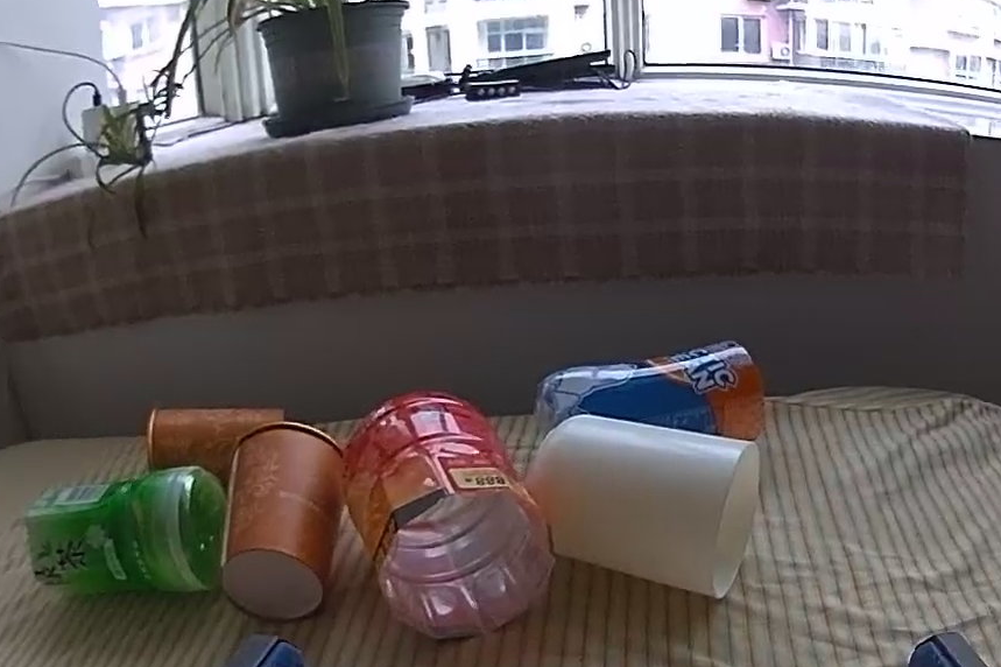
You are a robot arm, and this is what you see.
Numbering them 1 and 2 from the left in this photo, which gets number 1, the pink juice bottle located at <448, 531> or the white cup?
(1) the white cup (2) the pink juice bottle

2

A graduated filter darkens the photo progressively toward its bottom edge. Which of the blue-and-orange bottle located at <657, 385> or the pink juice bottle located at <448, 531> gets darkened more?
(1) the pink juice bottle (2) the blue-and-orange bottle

1

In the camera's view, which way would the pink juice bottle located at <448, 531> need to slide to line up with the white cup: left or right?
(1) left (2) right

2

